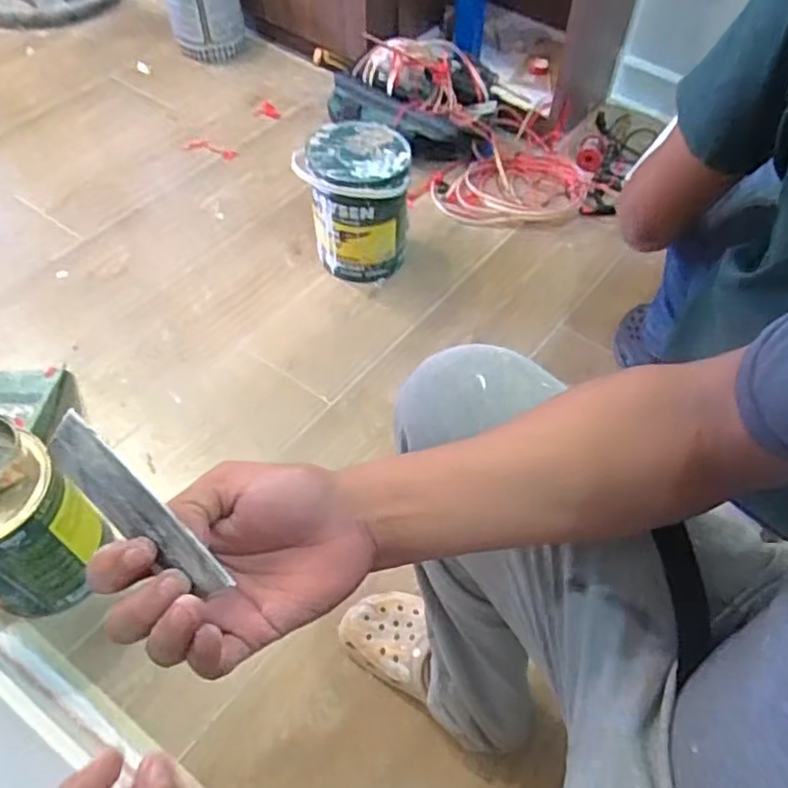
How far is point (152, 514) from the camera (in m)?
0.305
